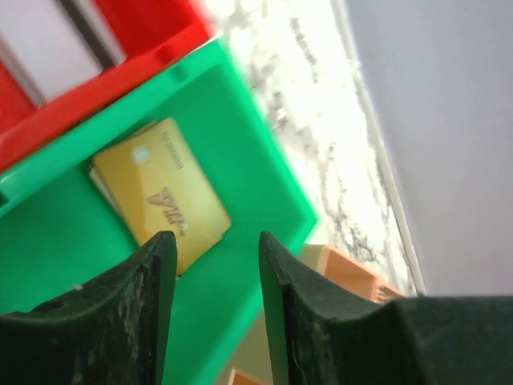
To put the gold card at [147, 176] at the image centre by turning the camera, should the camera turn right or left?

left

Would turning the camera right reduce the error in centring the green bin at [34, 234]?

no

